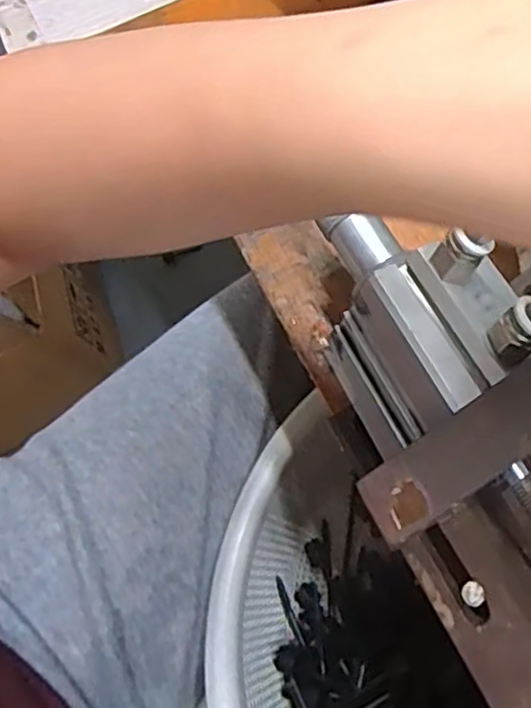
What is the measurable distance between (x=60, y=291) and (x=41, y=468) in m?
0.380

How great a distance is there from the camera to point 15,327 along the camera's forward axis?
0.792 meters

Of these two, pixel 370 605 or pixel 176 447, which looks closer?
pixel 176 447

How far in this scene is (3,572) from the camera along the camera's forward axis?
1.411 ft

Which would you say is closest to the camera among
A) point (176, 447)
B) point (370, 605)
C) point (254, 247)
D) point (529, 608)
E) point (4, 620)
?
point (529, 608)

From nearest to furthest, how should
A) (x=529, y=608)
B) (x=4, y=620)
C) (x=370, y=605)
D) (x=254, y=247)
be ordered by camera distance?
1. (x=529, y=608)
2. (x=254, y=247)
3. (x=4, y=620)
4. (x=370, y=605)

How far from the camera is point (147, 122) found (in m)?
0.151

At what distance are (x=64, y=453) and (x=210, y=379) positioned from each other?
0.097 metres

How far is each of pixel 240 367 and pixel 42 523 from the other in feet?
0.479

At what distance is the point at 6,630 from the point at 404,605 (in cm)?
26.2

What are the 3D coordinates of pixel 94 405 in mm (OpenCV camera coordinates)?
(-110, 26, 492)

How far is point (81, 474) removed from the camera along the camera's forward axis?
0.451m

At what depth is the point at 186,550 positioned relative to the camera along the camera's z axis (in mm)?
453

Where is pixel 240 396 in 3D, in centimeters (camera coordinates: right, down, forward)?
(-1.3, 2.3, 48.4)

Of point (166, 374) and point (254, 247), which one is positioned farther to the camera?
point (166, 374)

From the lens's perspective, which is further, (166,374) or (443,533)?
(166,374)

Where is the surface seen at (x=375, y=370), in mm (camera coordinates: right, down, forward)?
(39, 4, 230)

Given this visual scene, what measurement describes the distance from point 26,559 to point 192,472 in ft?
0.317

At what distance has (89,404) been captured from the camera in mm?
497

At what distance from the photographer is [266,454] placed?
0.482m

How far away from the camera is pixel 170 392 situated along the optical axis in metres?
0.477

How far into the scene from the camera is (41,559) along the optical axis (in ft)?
1.415

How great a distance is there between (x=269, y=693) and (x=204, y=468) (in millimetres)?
155
